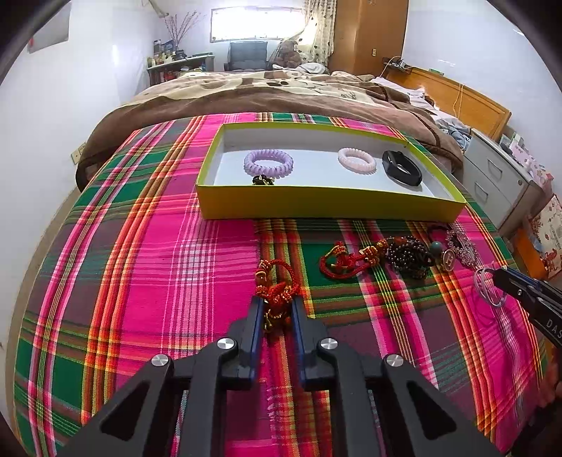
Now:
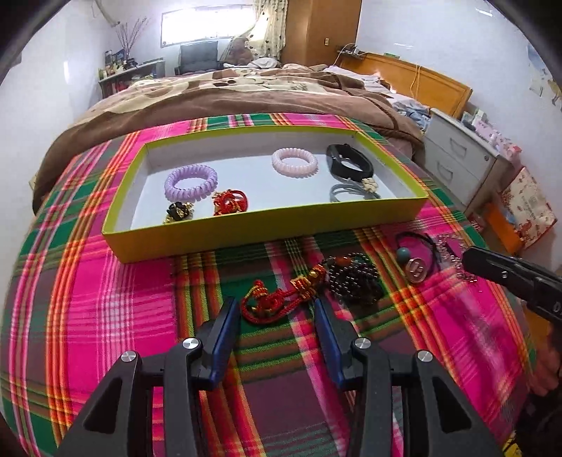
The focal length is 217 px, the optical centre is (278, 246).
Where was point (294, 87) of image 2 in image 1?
[344, 95]
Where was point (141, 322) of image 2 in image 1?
[223, 269]
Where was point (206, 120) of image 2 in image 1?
[271, 114]
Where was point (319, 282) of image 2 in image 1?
[382, 253]
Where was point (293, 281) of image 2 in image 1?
[362, 250]
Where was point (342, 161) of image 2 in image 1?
[397, 165]
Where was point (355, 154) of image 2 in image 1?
[407, 162]
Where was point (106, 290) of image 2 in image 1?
[186, 240]
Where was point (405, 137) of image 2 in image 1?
[446, 155]
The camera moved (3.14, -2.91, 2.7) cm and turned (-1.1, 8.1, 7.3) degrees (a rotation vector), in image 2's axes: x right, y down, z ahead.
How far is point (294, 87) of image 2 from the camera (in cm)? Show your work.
In image 1: (344, 95)
Lens distortion: too large to triangulate
Depth ≈ 86.6 cm
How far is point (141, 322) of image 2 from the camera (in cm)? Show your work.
In image 1: (223, 269)
Lens distortion: too large to triangulate
Depth ≈ 11.1 cm
